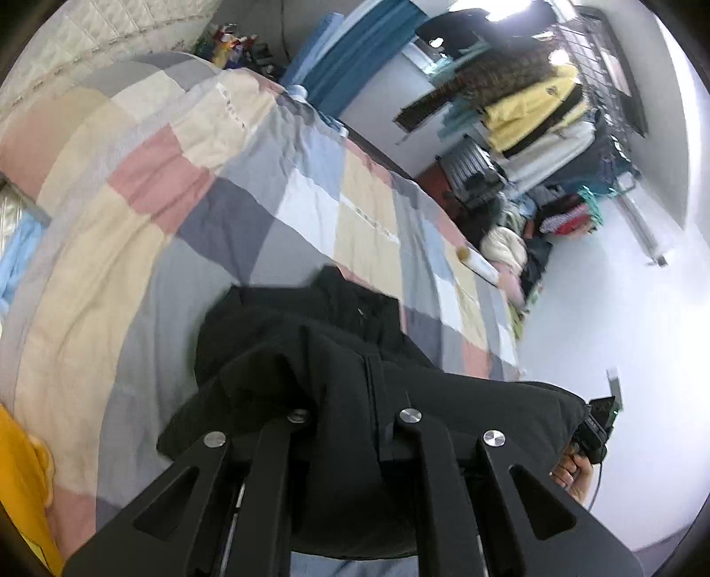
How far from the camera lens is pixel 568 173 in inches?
46.36

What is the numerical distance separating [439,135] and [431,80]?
42.7 centimetres

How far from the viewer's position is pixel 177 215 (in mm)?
385

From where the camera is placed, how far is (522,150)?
3.452ft

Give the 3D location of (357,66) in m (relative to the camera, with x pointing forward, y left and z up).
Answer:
(1.469, -0.034, 1.632)

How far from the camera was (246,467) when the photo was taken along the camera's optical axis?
0.199 ft

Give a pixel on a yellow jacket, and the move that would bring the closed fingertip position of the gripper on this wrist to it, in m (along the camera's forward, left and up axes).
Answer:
[528,111], offset (0.783, -0.874, 0.931)

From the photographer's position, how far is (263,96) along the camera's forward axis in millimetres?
633

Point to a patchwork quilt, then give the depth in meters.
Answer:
(213, 187), 0.458 meters

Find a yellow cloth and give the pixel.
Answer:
[22, 488]

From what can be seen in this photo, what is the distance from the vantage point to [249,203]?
503 millimetres

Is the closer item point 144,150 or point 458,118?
point 144,150

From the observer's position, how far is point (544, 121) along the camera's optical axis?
90.5 centimetres

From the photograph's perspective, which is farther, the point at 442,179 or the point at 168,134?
the point at 442,179

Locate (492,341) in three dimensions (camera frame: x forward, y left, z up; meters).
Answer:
(1.025, -0.586, -0.208)

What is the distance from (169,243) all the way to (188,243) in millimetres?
35

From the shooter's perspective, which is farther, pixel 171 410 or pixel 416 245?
pixel 416 245

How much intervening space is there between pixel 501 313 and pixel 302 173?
1117 mm

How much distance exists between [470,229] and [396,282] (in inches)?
65.34

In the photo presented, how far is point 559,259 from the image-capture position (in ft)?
6.207
